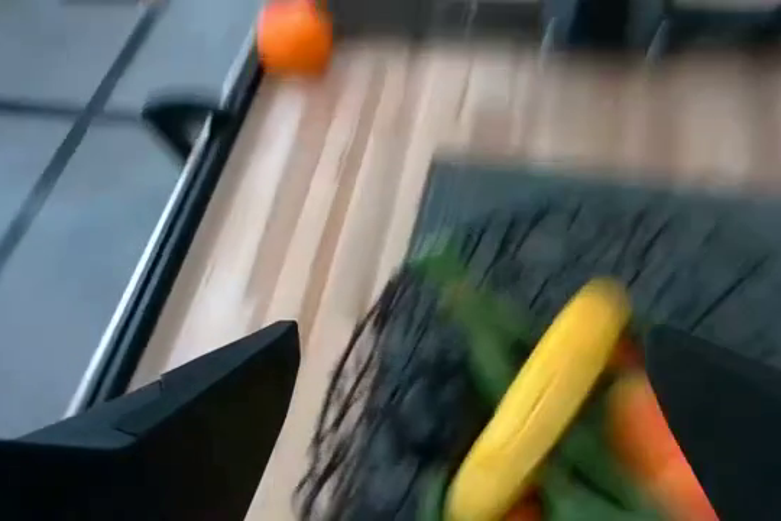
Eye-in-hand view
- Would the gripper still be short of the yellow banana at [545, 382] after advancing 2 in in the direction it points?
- Yep.
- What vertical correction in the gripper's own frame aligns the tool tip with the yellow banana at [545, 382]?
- 3.6 in down.
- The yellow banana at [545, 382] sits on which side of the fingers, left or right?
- Right.
